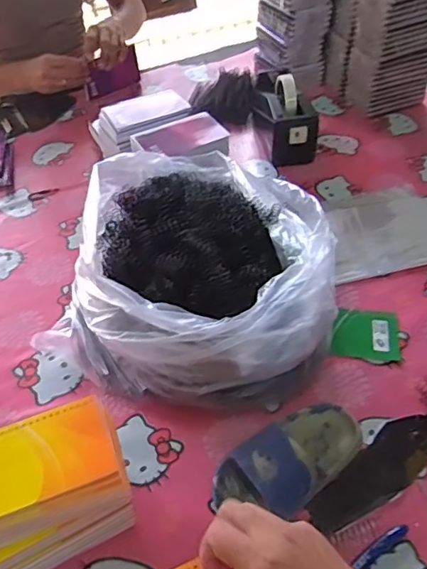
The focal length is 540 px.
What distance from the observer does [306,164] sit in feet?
3.211

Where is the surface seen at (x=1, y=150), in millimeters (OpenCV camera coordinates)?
(-404, -256, 1023)

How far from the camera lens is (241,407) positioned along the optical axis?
2.045 ft

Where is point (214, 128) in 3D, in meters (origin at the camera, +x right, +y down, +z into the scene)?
(0.002, -0.245, 0.853)

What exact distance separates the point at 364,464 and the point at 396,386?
0.366 feet

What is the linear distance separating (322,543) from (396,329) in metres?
0.384

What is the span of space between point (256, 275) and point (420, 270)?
313 millimetres

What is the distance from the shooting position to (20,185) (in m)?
0.949

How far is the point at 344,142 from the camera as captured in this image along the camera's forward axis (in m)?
1.029

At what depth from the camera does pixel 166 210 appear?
645mm

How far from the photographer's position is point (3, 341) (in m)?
0.708

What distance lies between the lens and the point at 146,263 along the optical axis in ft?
2.011

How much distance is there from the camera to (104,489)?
1.509 ft

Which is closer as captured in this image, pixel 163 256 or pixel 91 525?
pixel 91 525

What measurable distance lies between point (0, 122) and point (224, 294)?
78.6 cm

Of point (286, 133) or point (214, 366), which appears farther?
point (286, 133)

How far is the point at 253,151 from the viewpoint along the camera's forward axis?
102.7 cm

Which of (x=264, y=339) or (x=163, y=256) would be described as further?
(x=163, y=256)

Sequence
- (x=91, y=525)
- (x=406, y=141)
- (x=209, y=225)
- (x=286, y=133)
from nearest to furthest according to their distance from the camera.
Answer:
(x=91, y=525) → (x=209, y=225) → (x=286, y=133) → (x=406, y=141)

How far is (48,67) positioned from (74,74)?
0.170 ft

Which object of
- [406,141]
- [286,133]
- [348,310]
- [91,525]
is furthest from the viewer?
[406,141]

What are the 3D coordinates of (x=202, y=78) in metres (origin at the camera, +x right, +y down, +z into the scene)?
(-0.025, -0.473, 1.248)

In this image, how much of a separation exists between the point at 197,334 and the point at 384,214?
47.7 centimetres
